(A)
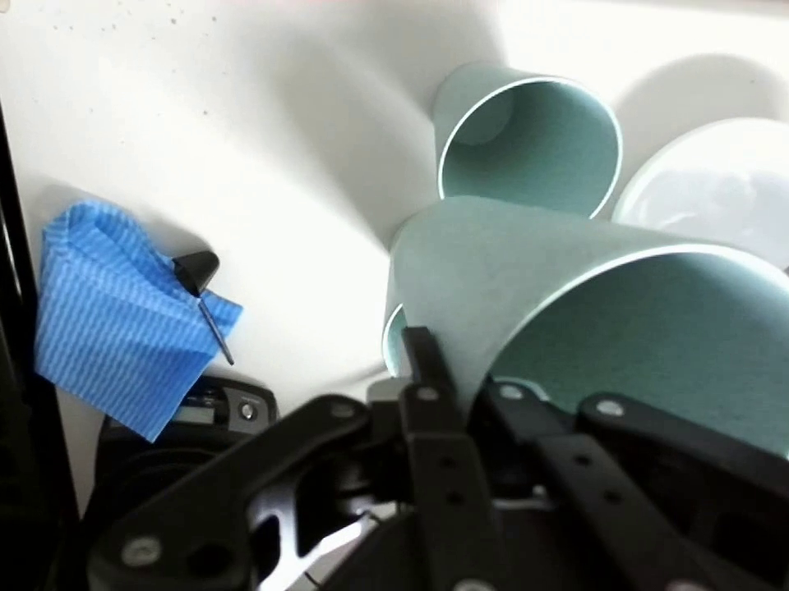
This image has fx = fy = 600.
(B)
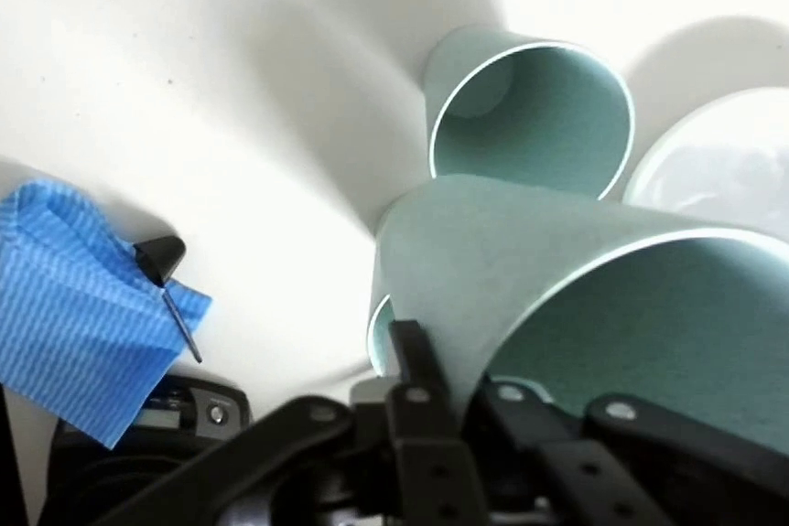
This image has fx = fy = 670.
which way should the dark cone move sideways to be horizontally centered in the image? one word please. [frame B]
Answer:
right
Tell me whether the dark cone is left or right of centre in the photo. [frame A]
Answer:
left
